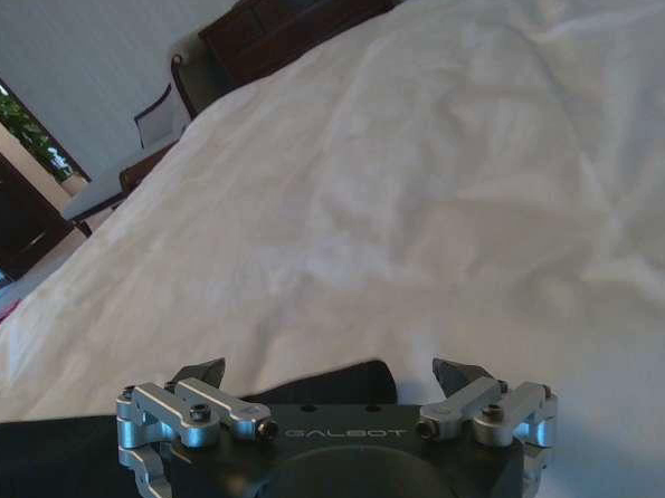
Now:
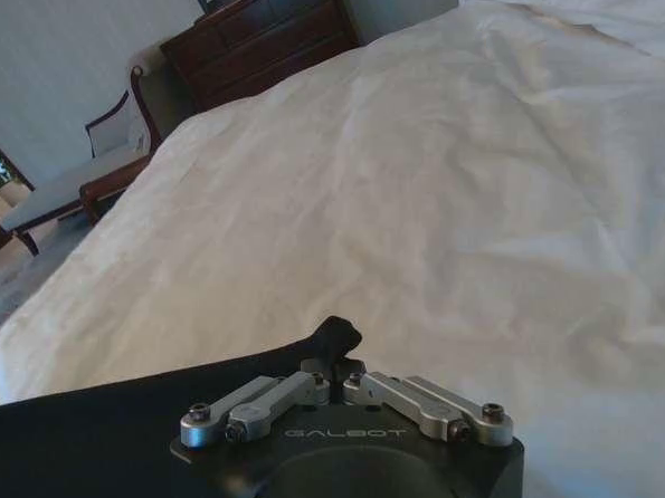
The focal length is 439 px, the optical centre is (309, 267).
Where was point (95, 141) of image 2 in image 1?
[143, 131]
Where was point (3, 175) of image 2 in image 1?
[66, 170]
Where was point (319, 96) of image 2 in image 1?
[333, 63]
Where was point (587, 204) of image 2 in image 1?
[575, 137]
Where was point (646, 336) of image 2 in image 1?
[607, 272]
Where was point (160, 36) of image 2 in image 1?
[199, 23]
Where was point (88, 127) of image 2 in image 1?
[137, 119]
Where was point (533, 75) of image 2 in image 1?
[547, 11]
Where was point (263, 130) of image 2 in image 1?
[276, 101]
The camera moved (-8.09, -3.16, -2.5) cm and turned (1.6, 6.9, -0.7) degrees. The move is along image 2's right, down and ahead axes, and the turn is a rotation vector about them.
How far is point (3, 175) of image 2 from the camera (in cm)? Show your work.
Match in image 1: (66, 170)
Lens distortion: small
Without the rotation = (66, 170) rotated by (-1.6, -6.9, 0.7) degrees = (-5, 172)
Shift in x = -5 - 3 = -8 px, too small to triangulate
Estimated depth ~ 477.9 cm
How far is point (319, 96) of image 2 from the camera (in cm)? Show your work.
Match in image 1: (333, 63)
Lens distortion: small
Without the rotation = (333, 63) rotated by (-1.6, -6.9, 0.7) degrees = (282, 78)
Shift in x = 282 - 319 = -37 px
Pixels from centre = 282 - 309 = -27 px
Depth = (focal length * move right - pixels from centre * move ahead) / shift = (439 * (-8.09) - (-27) * (-2.5)) / (-37) = (-3551.51 - 67.5) / (-37) = -3619.01 / (-37) = 97.8 cm
